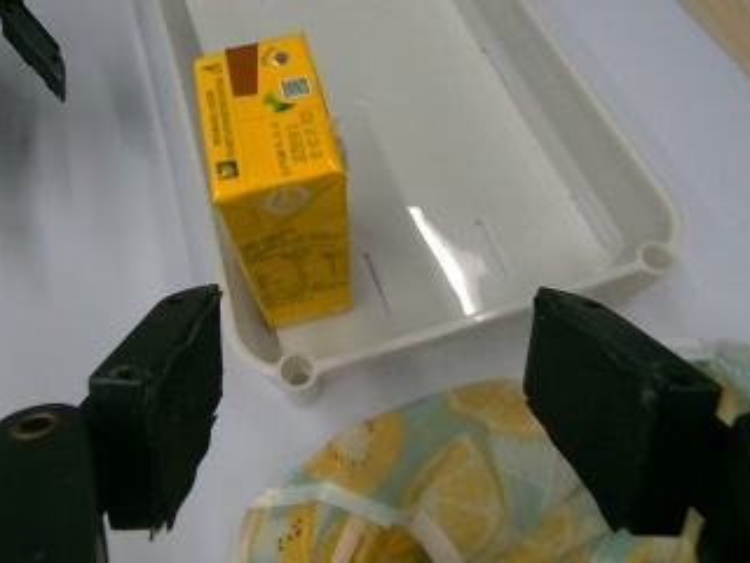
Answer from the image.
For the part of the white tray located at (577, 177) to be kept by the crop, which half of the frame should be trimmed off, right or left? Left
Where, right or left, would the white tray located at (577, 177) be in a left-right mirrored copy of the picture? Left
